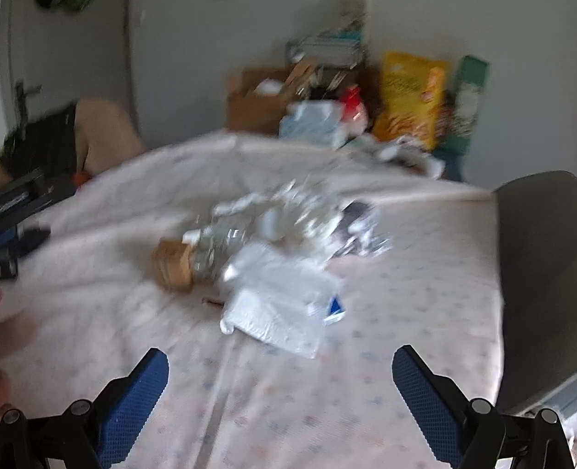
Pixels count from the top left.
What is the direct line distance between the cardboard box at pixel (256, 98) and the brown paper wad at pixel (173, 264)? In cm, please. Roughly 56.4 cm
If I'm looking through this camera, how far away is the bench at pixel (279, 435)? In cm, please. Roughly 15.3 cm
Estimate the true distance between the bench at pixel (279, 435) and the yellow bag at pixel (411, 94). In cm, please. Roughly 84.1 cm
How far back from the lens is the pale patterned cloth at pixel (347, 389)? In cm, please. Roughly 18.4 cm
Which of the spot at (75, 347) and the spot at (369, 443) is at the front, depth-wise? The spot at (369, 443)
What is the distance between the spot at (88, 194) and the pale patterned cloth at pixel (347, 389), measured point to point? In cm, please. Roughly 51.3 cm
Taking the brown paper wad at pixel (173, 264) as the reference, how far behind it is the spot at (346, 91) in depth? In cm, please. Roughly 45.5 cm
